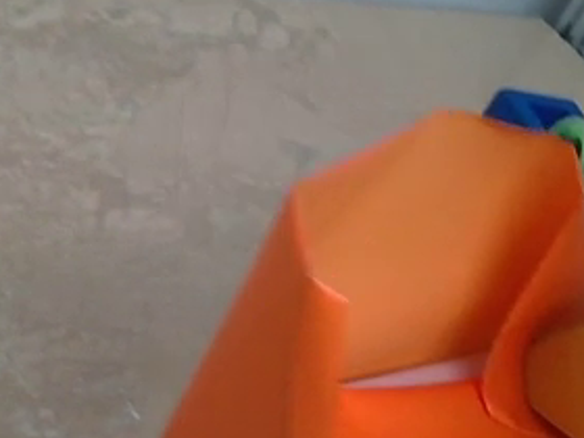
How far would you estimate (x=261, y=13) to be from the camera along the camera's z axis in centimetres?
65.0

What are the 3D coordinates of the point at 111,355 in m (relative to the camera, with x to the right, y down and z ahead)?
(-0.081, 0.061, 0.355)

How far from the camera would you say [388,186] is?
0.168 metres

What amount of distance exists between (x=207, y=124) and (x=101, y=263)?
150 millimetres

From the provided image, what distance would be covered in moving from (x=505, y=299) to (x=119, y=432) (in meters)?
0.188

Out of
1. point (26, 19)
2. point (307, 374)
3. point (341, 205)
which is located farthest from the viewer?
point (26, 19)

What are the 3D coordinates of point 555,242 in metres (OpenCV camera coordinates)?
(0.061, 0.006, 0.199)

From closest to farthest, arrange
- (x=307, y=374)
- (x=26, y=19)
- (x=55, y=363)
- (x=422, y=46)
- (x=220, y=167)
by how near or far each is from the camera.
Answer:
(x=307, y=374), (x=55, y=363), (x=220, y=167), (x=26, y=19), (x=422, y=46)

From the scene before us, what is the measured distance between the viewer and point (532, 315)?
206 millimetres

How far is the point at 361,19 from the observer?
0.702 metres

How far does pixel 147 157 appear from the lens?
0.467 meters

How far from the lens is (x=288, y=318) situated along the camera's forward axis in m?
0.128

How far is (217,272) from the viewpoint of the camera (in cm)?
41.9

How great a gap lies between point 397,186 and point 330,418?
0.059 meters

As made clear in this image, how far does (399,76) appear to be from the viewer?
0.652m

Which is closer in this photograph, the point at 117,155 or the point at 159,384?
the point at 159,384

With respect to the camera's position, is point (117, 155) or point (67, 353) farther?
point (117, 155)

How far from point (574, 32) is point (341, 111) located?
1.382ft

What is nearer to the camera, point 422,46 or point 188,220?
point 188,220

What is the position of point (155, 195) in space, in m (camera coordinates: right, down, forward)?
(-0.076, -0.013, 0.446)

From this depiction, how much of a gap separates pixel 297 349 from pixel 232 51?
487 millimetres

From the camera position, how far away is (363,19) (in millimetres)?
704

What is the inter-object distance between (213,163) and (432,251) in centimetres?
31.4
